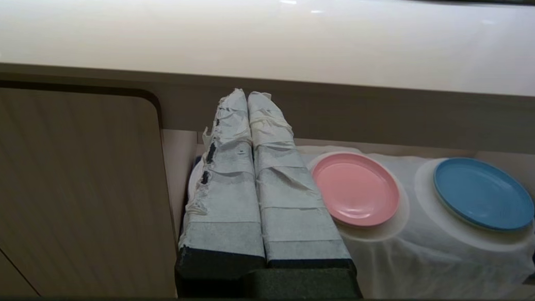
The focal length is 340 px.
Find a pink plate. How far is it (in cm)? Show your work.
Position in the image: (355, 189)
Opposite edges: (342, 153), (375, 224)
Apparent size = √((375 - 342)² + (224 - 153)²) = 78 px
Physical size ≈ 19.3 cm
Distance from the camera = focal length × physical size / apparent size = 340 × 19.3 / 78 = 84.1 cm
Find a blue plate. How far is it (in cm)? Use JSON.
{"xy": [484, 192], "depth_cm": 80.1}
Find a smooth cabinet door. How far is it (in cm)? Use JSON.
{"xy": [22, 187], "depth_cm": 58.9}
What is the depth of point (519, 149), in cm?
46.0
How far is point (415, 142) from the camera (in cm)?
46.7
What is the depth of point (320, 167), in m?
0.834
